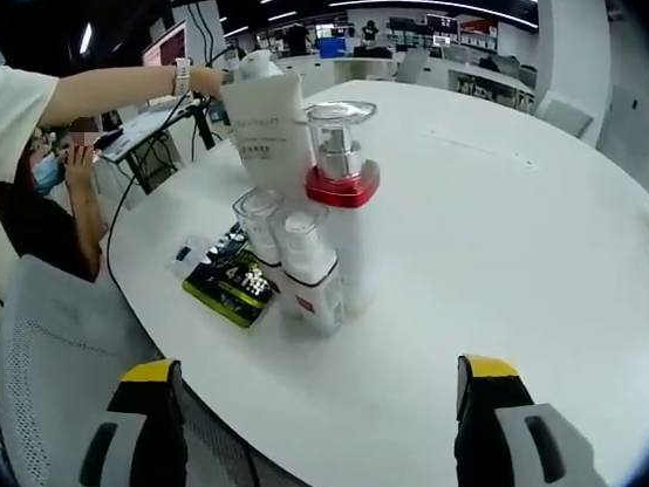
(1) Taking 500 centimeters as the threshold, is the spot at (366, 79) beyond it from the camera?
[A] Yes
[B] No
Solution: B
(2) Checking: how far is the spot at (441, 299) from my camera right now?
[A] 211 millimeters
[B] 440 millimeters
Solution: A
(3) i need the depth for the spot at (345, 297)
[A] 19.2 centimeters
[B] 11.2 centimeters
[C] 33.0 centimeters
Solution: A
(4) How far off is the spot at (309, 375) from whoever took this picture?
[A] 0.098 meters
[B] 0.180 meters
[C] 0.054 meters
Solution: B
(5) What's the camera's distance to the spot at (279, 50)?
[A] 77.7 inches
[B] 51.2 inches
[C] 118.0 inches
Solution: C
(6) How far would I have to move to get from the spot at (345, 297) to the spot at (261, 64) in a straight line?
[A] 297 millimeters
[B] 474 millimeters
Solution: A
